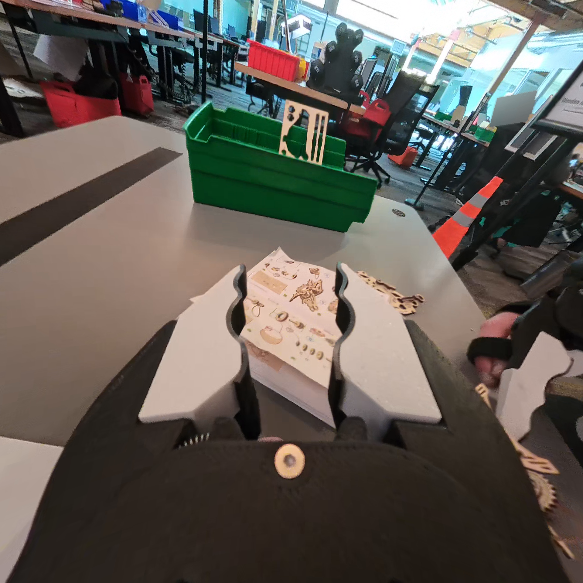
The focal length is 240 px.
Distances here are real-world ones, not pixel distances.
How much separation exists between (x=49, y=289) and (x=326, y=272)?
0.283 m

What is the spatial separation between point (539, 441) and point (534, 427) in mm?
15

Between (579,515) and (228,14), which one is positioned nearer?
(579,515)

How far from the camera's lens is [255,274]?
11.69 inches

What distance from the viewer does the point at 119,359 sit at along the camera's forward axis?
0.194 m

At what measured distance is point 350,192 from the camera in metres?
0.380

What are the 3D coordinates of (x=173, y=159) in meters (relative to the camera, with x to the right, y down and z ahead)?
(-0.229, -0.255, 0.473)

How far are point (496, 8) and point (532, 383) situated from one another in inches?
332.31

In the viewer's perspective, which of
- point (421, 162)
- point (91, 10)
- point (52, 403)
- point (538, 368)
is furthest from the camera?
point (421, 162)

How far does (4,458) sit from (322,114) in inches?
24.33

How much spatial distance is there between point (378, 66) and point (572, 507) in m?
5.764

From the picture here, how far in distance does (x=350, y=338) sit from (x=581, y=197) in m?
2.766

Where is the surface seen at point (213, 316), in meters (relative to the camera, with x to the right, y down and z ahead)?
(-0.030, 0.010, 0.093)

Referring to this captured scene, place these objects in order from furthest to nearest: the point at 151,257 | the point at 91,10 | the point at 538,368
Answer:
the point at 91,10, the point at 151,257, the point at 538,368

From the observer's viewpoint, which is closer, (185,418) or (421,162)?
(185,418)

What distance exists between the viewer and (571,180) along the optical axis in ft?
6.759

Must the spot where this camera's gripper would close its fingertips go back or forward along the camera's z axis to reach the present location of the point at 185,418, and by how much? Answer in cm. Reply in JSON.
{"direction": "back", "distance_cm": 9.1}

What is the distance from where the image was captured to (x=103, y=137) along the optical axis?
1.522 feet

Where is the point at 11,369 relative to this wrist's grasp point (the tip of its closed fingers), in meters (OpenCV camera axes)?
(-0.195, 0.070, 0.019)

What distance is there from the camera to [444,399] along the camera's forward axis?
65mm

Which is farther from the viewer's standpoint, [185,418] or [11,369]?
[11,369]

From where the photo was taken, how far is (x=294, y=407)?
204mm

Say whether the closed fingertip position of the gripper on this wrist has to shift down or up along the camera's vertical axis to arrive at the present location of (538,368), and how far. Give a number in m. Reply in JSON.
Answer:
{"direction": "down", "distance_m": 0.075}

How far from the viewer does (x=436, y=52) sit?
16.086ft

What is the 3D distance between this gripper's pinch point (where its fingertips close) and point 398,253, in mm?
356

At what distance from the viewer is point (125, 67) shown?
249.9 cm

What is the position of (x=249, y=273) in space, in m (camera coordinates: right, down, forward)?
(-0.051, -0.021, 0.295)
